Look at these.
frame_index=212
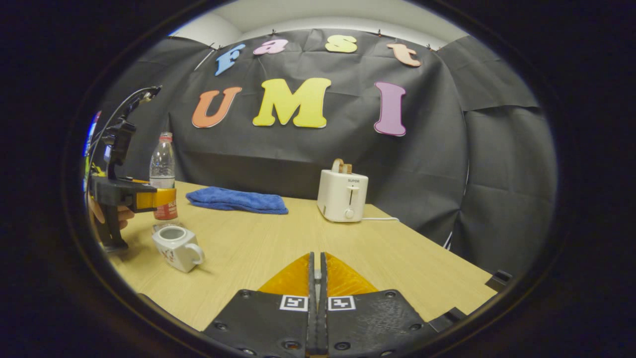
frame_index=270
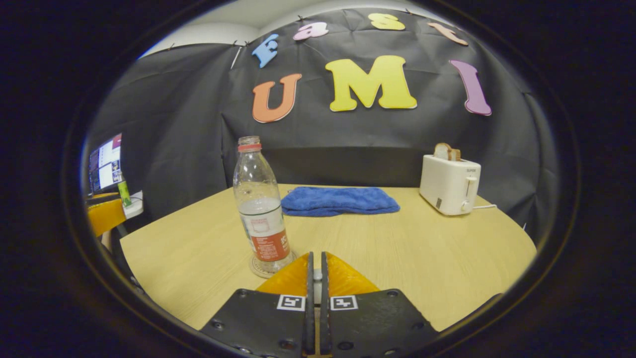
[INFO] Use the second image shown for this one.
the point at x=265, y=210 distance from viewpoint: 0.187 metres
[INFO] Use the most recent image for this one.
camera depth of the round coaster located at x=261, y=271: 0.226 metres
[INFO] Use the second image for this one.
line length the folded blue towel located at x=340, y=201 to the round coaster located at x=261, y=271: 0.306 metres
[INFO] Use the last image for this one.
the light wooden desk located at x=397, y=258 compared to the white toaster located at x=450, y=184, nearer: the light wooden desk
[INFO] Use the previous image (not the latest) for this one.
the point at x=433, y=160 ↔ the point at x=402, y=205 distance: 0.286 metres
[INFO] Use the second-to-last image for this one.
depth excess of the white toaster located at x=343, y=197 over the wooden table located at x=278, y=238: 0.128 metres
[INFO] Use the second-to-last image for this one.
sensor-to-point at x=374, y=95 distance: 0.592 metres
